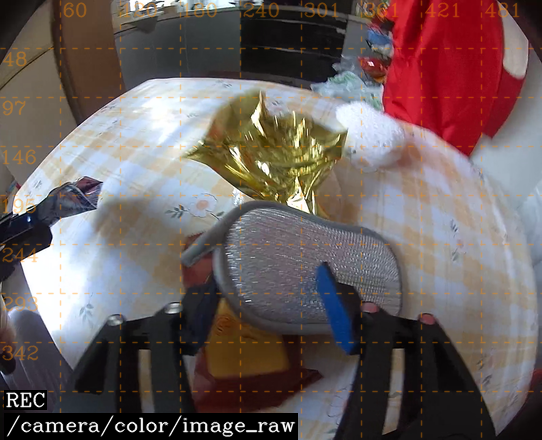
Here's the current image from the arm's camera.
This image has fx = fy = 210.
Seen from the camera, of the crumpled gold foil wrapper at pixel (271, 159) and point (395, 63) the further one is point (395, 63).
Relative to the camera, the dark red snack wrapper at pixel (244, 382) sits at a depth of 3.5 inches.
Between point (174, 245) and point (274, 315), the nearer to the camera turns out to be point (274, 315).
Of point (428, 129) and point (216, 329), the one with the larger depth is point (428, 129).
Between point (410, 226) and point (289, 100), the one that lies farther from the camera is point (289, 100).
